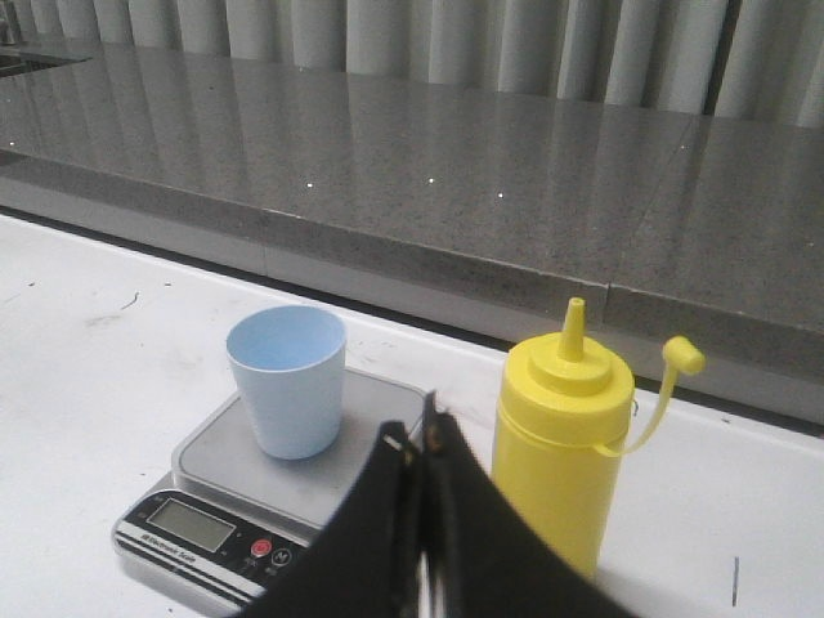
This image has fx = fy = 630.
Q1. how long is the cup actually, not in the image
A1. 10.2 cm.

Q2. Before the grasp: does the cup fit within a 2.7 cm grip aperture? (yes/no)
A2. No.

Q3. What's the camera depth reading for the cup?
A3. 37.1 cm.

